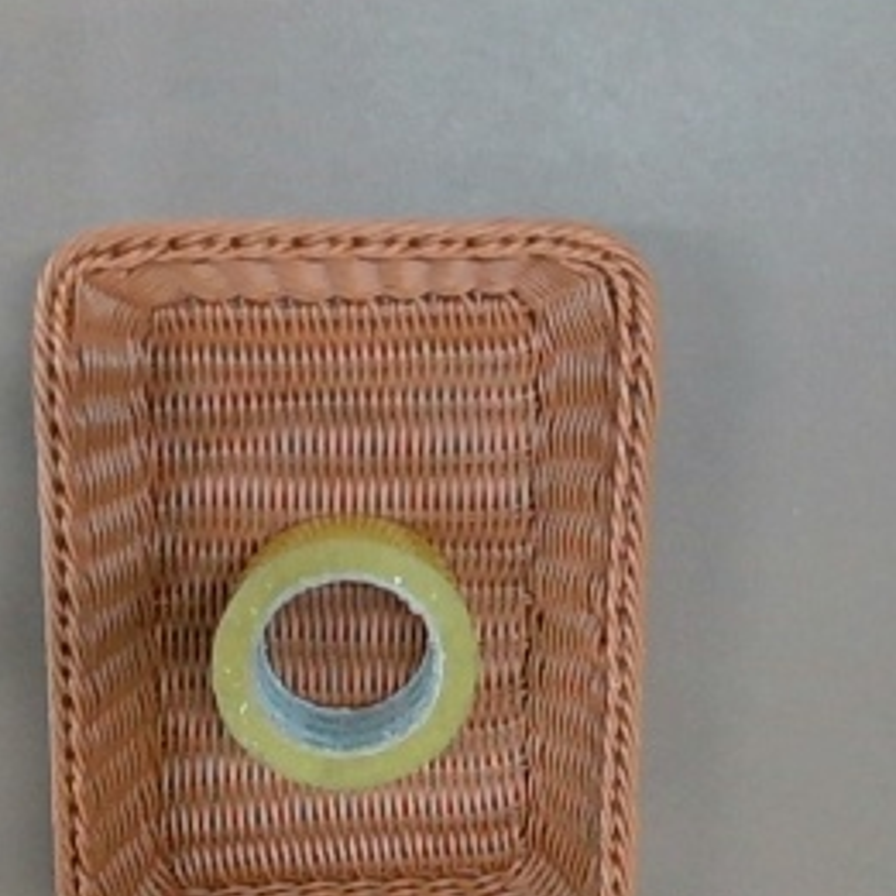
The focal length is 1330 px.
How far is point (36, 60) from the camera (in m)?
0.561
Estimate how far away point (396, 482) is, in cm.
59.2
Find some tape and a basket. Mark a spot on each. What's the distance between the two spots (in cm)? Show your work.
Tape: pixel (372, 743), depth ≈ 57.0 cm
Basket: pixel (242, 382), depth ≈ 58.3 cm
Offset across the image ≈ 16.5 cm
Depth offset = 58.3 − 57.0 = 1.3 cm
Distance = √(offset across the image² + depth offset²) = √(16.5² + 1.3²) = 16.6 cm
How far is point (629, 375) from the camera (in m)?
0.529
